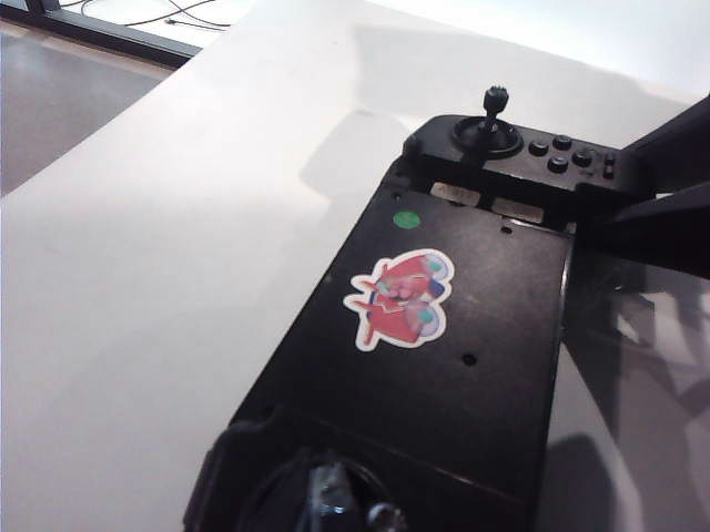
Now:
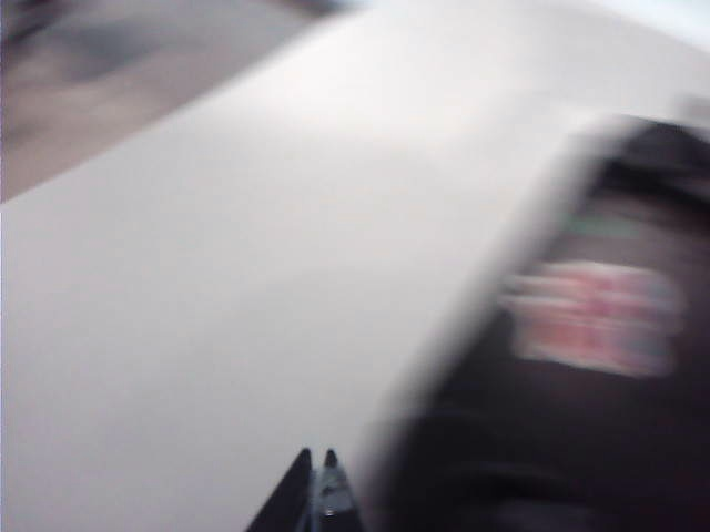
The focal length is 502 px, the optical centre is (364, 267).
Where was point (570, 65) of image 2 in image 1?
[354, 87]
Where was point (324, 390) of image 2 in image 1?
[146, 446]
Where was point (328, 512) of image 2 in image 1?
on the gripper
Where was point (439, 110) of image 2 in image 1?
[236, 152]
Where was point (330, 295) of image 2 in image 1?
[142, 352]
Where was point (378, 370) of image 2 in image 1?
[202, 409]
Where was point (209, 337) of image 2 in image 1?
[13, 431]
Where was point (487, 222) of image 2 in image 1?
[294, 242]
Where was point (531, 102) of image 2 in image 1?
[323, 126]
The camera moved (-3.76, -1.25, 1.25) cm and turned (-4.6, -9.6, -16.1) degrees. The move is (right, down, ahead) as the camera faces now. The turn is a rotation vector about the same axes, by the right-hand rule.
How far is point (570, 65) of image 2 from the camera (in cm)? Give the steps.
In image 1: (354, 87)
Lens distortion: small
Without the rotation = (354, 87) rotated by (4.6, 9.6, 16.1) degrees = (498, 53)
Disparity in x = 498 − 570 = -72 px
Pixels from centre = 498 − 364 = 134 px
Depth = (focal length × move right − pixels from centre × move ahead) / disparity = (502 × (-3.76) − 134 × 1.25) / (-72) = (-1887.52 − 167.5) / (-72) = -2055.02 / (-72) = 28.5 cm
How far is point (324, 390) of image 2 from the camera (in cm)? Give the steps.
In image 1: (146, 446)
Lens distortion: small
Without the rotation = (146, 446) rotated by (4.6, 9.6, 16.1) degrees = (211, 343)
Disparity in x = 211 − 324 = -113 px
Pixels from centre = 211 − 364 = -153 px
Depth = (focal length × move right − pixels from centre × move ahead) / disparity = (502 × (-3.76) − (-153) × 1.25) / (-113) = (-1887.52 − (-191.25)) / (-113) = -1696.27 / (-113) = 15.0 cm
